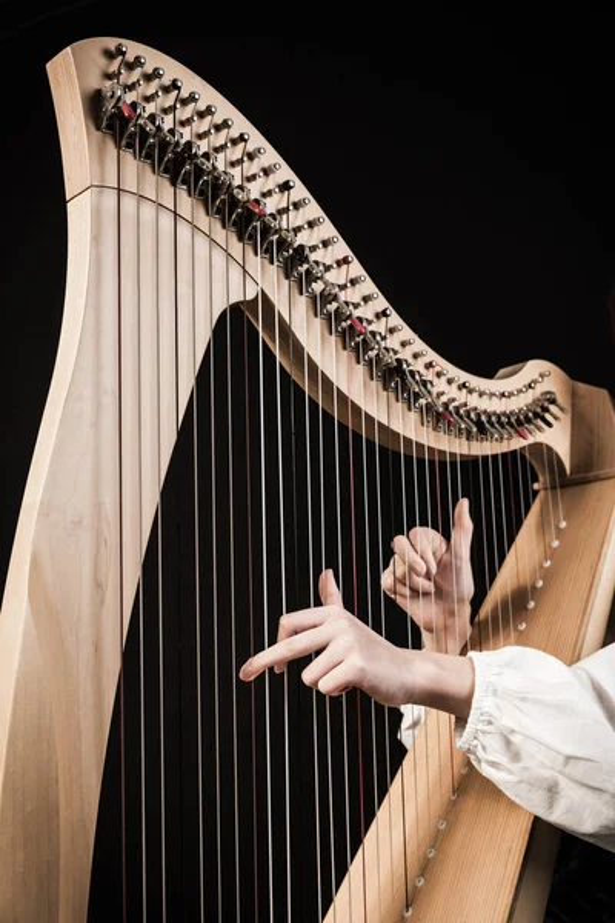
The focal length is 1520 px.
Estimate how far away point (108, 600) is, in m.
1.244
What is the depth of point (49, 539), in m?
1.203
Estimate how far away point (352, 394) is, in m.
1.683
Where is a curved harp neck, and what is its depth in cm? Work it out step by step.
Position in the image: (285, 256)
Opposite edges: (59, 57), (561, 473)
Size in pixels = √((561 - 59)² + (473 - 57)²) = 652 px
True size ≈ 66.0 cm
Distance from the camera = focal length · true size / size in pixels = 1520 · 66.0 / 652 = 153.9 cm
